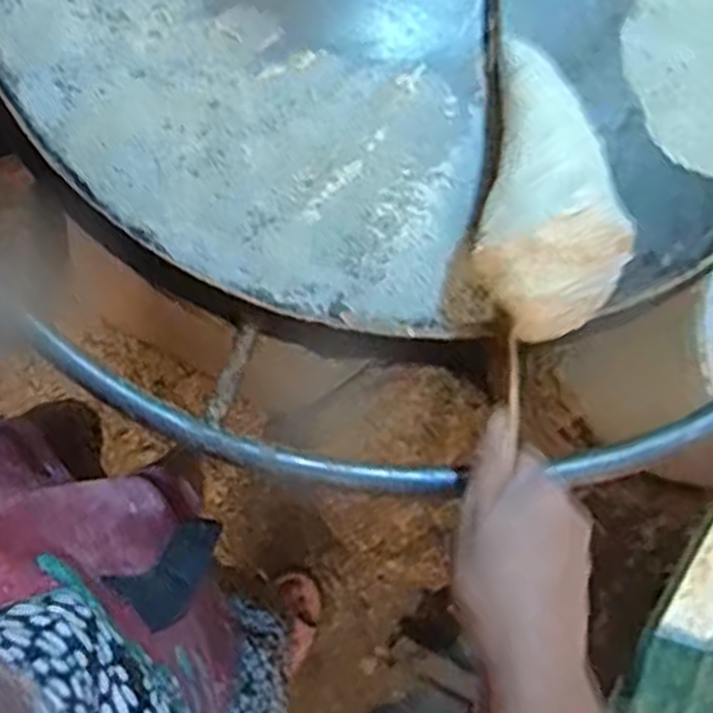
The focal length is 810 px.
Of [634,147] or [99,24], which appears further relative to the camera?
[634,147]

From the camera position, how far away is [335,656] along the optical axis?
4.435 feet

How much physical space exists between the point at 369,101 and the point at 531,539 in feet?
0.885

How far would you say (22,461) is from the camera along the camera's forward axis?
0.535m

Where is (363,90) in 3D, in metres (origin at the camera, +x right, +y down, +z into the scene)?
(0.003, -0.174, 0.514)

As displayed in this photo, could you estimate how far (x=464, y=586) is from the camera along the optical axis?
44.1 cm

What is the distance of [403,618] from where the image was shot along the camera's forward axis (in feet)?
4.467

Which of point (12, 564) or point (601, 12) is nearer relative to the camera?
point (12, 564)

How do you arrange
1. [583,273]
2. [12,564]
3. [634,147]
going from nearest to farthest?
[12,564], [583,273], [634,147]

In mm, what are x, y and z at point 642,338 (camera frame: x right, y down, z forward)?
(315, -34, 1028)

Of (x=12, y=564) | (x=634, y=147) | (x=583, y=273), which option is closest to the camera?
(x=12, y=564)

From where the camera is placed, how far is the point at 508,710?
41.0cm

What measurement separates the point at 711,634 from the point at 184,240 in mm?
506

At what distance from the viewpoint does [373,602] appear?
137.0 centimetres

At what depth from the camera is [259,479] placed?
1316 millimetres

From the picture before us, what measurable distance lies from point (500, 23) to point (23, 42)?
0.316 m

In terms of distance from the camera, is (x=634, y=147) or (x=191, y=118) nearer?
(x=191, y=118)

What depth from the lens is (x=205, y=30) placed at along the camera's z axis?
494 millimetres

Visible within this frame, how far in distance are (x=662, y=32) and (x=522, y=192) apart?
0.191 meters

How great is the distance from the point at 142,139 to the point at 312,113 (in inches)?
4.37

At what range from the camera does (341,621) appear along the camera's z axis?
136.5cm

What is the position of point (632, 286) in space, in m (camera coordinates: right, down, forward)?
(0.163, -0.050, 0.543)

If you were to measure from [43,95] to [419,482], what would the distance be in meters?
0.340
